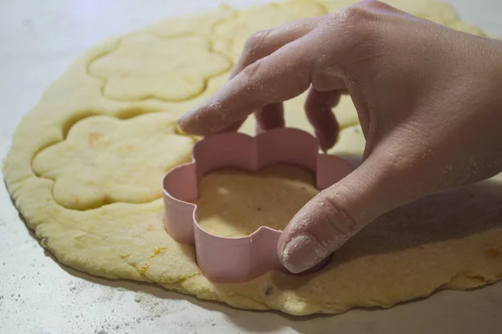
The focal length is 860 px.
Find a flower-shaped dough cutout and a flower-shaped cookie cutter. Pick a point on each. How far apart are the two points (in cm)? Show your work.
Flower-shaped dough cutout: pixel (113, 159), depth ≈ 41.1 cm
Flower-shaped cookie cutter: pixel (249, 159), depth ≈ 40.3 cm
Gap across the image ≈ 6.5 cm
Depth gap = 41.1 − 40.3 = 0.8 cm
Total distance = √(gap across the image² + depth gap²) = √(6.5² + 0.8²) = 6.5 cm
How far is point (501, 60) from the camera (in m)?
0.32
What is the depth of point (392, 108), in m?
0.33
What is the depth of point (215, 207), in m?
0.38
